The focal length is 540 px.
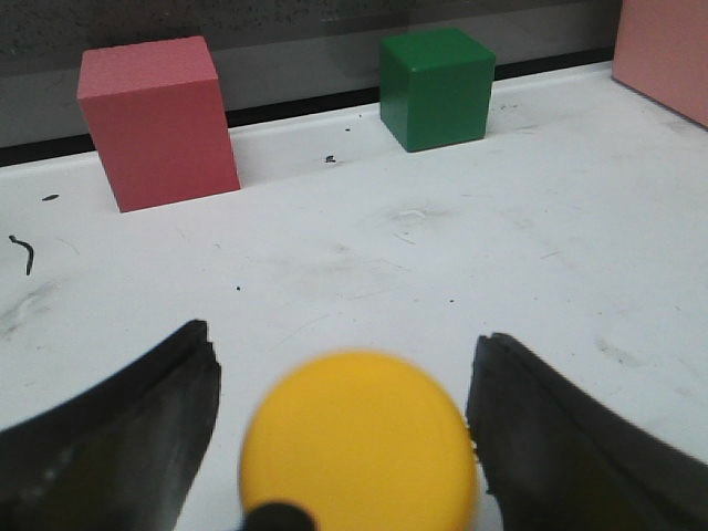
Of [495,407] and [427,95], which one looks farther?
[427,95]

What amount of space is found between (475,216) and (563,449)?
0.18 meters

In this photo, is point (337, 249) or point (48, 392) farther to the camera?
point (337, 249)

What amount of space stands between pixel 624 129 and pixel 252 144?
0.22 metres

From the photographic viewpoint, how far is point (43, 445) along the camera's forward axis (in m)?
0.07

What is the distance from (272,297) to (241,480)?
137 mm

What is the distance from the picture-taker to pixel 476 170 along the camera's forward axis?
29.0 cm

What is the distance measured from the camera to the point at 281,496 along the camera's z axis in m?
0.08

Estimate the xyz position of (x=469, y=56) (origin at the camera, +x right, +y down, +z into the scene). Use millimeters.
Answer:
(60, -96, 285)

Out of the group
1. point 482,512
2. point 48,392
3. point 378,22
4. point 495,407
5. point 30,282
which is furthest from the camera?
point 378,22

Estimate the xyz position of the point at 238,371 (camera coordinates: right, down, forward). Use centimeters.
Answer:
(-4.1, 4.6, 19.1)

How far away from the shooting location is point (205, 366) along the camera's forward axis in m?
0.10

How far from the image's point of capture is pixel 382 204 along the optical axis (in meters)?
0.27

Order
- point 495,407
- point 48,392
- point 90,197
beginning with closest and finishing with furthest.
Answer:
point 495,407 → point 48,392 → point 90,197

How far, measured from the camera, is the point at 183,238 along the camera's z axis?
0.25 metres

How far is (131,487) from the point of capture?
0.08 m

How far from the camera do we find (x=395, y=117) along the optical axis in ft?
1.02

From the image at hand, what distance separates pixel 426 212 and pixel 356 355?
0.17 m

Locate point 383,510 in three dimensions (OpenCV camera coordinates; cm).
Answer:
(0.4, 3.9, 7.8)

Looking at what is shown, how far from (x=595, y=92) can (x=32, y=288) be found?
0.34m

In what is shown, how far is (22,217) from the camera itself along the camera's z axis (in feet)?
0.88

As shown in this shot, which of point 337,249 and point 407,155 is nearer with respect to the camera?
point 337,249

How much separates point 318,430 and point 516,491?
3.6 centimetres
